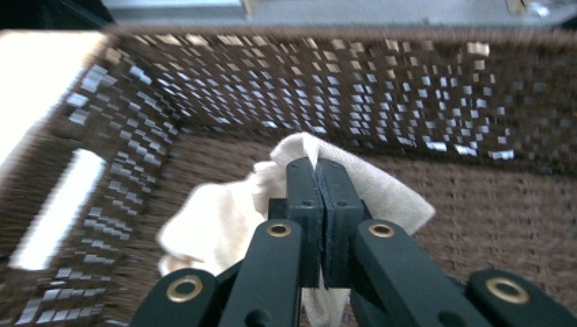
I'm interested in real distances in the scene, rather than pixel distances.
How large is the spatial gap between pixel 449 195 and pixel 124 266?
0.891ft

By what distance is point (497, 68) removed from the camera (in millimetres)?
175

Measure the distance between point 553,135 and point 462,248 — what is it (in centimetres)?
10.3

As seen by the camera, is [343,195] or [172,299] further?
[343,195]

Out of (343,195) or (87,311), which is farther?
(87,311)

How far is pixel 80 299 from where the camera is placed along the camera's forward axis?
0.679 ft

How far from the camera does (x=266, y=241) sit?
0.07 m

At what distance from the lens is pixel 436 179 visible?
24.2cm

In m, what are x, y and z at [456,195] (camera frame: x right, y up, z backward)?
(0.134, -0.025, -0.233)

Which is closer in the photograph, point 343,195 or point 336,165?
point 343,195

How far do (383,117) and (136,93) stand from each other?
0.20m

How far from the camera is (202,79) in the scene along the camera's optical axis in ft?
0.82

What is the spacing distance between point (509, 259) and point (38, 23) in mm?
1702

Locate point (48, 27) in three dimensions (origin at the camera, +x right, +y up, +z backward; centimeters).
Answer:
(-102.6, 58.0, -125.8)

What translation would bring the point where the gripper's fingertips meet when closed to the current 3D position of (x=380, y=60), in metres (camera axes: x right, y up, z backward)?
(0.051, 0.073, -0.078)

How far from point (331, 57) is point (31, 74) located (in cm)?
49.1

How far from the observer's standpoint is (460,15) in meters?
1.22

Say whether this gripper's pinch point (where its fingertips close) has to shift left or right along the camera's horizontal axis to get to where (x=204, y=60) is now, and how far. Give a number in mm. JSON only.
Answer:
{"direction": "left", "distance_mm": 73}

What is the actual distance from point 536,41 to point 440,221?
130mm

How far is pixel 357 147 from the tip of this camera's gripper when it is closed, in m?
0.17

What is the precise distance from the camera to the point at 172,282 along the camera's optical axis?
5.7 cm

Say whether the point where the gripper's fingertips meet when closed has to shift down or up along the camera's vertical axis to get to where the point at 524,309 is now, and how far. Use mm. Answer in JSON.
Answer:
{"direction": "down", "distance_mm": 18}

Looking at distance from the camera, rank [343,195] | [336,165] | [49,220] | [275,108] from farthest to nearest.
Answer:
[275,108] > [49,220] > [336,165] > [343,195]

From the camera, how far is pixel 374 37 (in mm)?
177

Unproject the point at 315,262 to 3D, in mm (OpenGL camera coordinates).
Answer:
(7, -27, -80)

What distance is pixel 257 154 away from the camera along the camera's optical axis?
11.09 inches

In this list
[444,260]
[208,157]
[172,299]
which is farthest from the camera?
[208,157]
